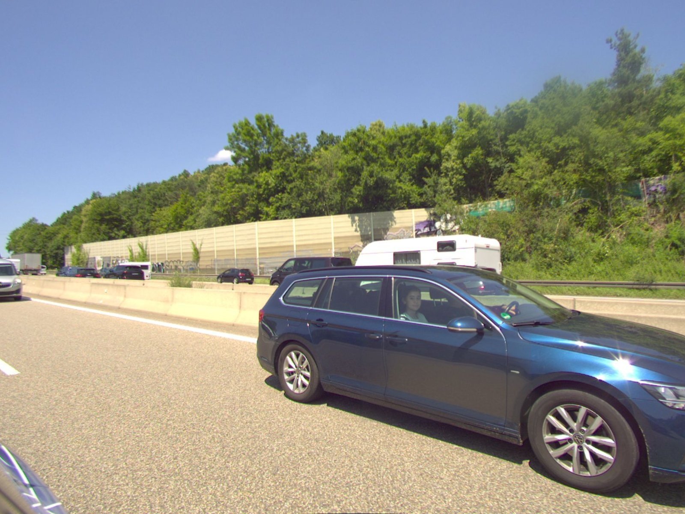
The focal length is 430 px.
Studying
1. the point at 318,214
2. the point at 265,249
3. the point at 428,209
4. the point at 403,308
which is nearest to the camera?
the point at 403,308

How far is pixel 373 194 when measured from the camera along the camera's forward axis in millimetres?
40521

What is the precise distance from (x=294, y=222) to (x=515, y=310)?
1564 inches

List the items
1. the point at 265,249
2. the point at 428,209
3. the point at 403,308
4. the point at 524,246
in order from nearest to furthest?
the point at 403,308 < the point at 524,246 < the point at 428,209 < the point at 265,249

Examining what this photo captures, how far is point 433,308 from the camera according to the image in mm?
5211

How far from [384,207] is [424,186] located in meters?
5.15

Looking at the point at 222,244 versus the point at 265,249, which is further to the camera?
the point at 222,244

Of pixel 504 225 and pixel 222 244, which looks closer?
pixel 504 225

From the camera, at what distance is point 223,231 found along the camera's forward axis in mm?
48545

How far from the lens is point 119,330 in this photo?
10246 mm

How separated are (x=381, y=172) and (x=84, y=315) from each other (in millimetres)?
32844

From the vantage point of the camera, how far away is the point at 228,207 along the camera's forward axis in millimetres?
51832

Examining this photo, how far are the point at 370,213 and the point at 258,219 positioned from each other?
14854 mm

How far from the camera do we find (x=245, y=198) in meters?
50.8

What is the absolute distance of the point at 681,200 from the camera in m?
27.7

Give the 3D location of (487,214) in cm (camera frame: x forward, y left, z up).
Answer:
(3561, -1222, 351)

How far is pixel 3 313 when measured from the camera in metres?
14.4

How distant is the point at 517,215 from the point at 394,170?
53.5ft

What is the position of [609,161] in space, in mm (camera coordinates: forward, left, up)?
(28154, -18016, 6254)

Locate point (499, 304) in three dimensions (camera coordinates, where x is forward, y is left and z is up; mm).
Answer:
(4478, -1667, -490)

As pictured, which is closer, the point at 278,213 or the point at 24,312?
the point at 24,312

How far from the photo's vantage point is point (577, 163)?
107ft

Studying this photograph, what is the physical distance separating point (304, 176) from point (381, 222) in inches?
383
